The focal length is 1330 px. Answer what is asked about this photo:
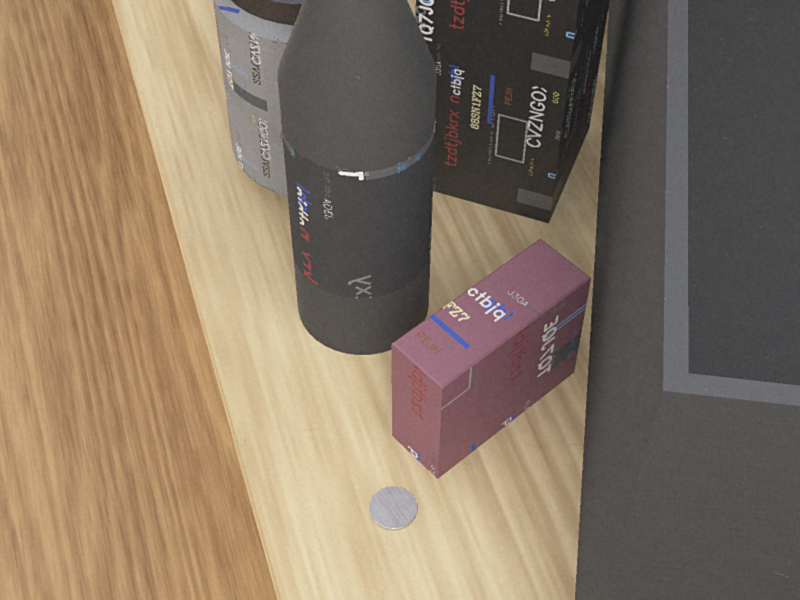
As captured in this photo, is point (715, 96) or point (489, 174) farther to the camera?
point (715, 96)

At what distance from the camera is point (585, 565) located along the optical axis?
0.479 meters

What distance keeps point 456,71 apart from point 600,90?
138 millimetres

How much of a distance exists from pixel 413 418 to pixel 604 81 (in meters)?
0.257

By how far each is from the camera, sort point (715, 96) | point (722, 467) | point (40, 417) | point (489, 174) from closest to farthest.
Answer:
1. point (722, 467)
2. point (489, 174)
3. point (715, 96)
4. point (40, 417)

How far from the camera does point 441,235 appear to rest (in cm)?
63.3

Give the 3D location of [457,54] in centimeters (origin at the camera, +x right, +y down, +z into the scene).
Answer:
(2.5, -10.7, 57.9)

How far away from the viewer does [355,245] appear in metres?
0.530

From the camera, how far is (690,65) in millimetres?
706

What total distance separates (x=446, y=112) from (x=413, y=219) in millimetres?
93

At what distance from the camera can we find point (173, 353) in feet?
4.659

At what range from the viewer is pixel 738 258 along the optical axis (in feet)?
2.035

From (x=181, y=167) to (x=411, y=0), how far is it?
17.5 cm

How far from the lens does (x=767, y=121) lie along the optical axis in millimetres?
679

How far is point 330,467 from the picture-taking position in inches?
21.68

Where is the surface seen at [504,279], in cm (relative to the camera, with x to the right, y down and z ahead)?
(4.2, -0.8, 52.9)

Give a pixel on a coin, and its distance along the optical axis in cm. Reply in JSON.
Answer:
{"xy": [393, 508], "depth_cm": 53.6}

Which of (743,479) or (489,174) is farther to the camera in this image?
(489,174)
